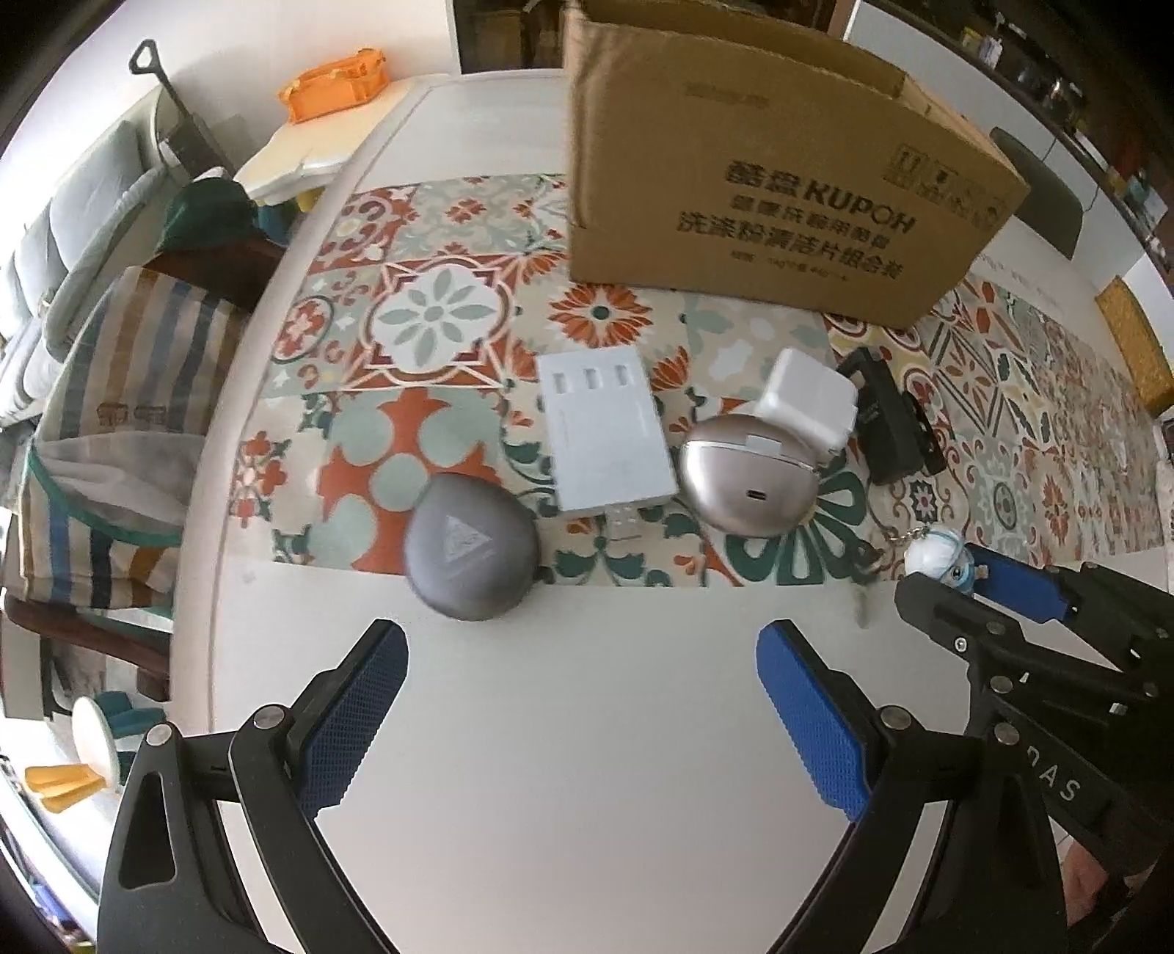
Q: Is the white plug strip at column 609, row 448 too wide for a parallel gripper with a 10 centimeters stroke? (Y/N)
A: N
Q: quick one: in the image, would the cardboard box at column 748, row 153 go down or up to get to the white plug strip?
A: down
